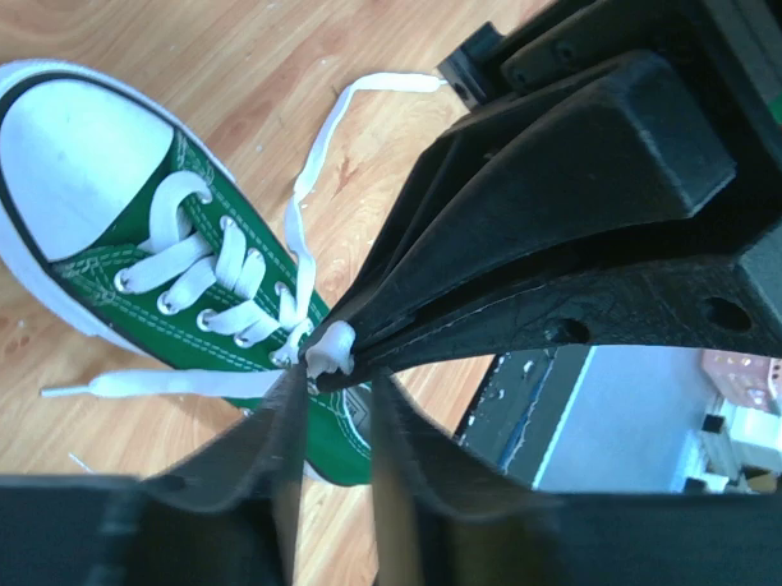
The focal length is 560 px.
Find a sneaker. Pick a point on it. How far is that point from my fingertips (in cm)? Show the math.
Where the fingertips would meet: pixel (338, 377), depth ≈ 14.9 cm
Sneaker: pixel (124, 229), depth ≈ 20.1 cm
Ahead = object depth − fingertip depth = 20.1 − 14.9 = 5.2 cm
Right of the fingertips ≈ -7.9 cm
Down from the fingertips ≈ -4.8 cm
Total distance = √(ahead² + right² + down²) = √(5.2² + (-7.9)² + (-4.8)²) = 10.6 cm
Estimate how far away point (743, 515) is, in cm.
3.3
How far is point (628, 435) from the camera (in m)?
0.634
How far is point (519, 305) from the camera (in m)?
0.120
